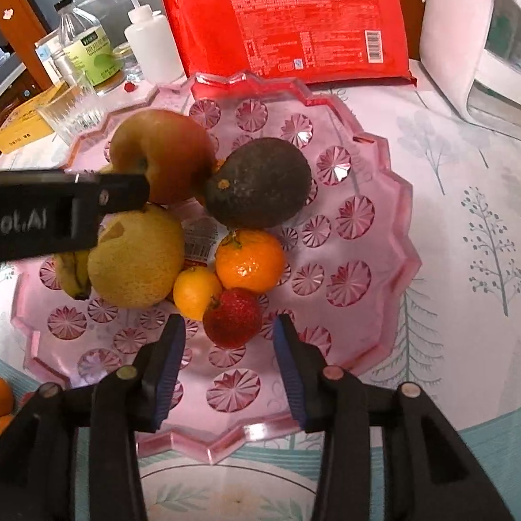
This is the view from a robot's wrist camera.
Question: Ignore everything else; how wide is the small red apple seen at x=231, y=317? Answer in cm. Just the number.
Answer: 3.6

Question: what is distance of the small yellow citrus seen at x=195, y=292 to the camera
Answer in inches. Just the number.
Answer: 6.4

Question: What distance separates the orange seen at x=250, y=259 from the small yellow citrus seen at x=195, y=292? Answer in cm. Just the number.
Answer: 3.9

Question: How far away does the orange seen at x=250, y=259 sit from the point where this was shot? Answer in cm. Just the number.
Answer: 15.8

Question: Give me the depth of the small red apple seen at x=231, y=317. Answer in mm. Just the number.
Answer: 142

